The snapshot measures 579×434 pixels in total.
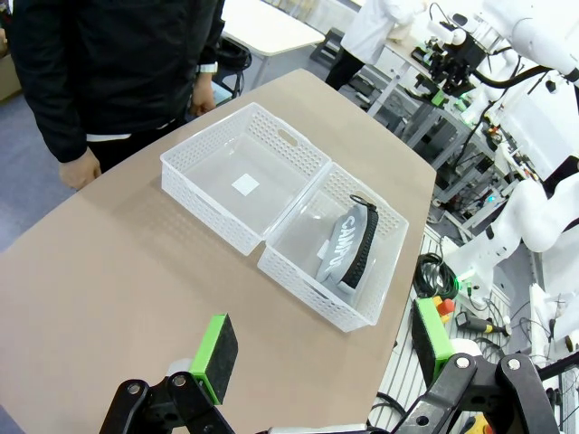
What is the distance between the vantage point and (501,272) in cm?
257.0

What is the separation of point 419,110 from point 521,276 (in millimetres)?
1985

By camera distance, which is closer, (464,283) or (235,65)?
(464,283)

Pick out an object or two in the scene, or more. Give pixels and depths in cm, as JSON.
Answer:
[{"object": "table", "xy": [118, 262], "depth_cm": 43.3}]

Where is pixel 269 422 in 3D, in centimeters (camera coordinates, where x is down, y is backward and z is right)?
(27.8, -39.7, -3.0)

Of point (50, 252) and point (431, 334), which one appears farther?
point (50, 252)

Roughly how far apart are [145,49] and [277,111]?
0.412 meters

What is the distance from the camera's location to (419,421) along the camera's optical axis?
70 mm

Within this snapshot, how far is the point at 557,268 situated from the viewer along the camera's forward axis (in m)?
2.785

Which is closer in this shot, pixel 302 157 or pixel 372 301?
pixel 372 301

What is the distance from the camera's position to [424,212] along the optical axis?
867mm

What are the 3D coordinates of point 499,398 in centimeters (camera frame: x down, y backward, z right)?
(5.5, -7.8, 6.6)

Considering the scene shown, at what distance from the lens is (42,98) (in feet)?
1.275

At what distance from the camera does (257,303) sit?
50.0 centimetres

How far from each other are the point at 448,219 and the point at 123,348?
2.741 metres

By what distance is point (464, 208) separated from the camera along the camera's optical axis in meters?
2.666

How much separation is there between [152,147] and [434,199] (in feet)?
8.378

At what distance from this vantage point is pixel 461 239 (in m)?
2.554
